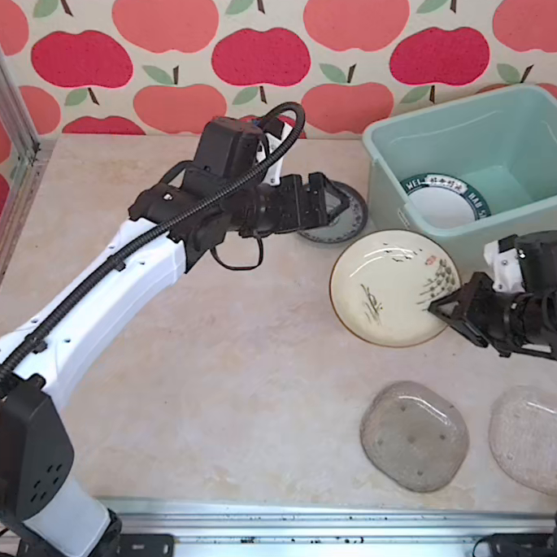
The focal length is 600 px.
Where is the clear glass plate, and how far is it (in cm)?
(541, 439), 85.7 cm
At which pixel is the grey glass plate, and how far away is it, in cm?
(413, 436), 86.7 cm
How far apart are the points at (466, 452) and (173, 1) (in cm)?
85.0
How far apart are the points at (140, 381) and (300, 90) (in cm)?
61.5
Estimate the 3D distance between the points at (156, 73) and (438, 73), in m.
0.55
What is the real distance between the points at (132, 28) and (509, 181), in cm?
77.7
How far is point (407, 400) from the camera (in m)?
0.89
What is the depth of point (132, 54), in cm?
111.3
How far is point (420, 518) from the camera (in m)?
0.82
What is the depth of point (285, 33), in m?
1.09
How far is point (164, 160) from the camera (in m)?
1.22
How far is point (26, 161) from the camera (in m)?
1.26
